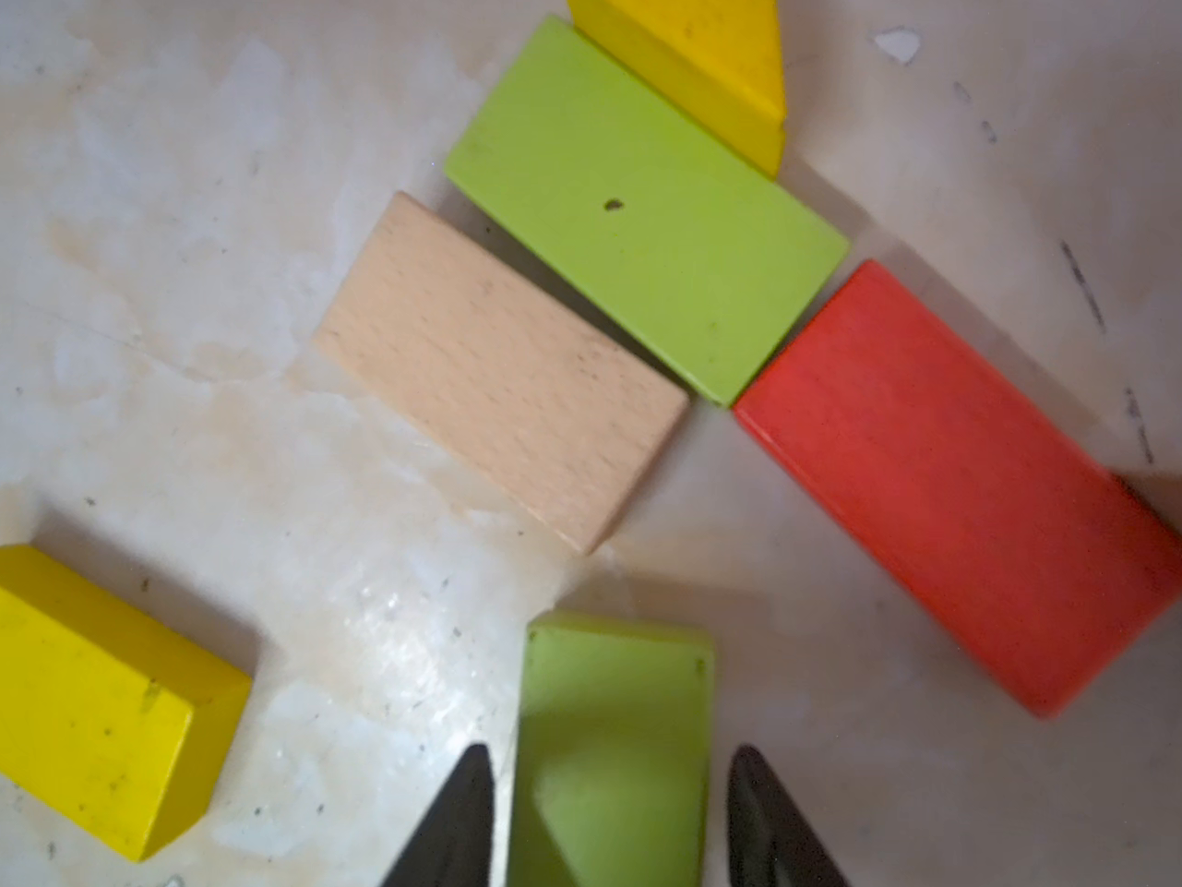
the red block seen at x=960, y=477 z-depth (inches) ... 3.5
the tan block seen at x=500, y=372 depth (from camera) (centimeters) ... 10.2
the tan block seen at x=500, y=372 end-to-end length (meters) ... 0.060
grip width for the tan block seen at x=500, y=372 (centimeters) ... 2.9
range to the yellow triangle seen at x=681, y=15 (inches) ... 3.3
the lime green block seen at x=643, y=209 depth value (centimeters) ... 9.8
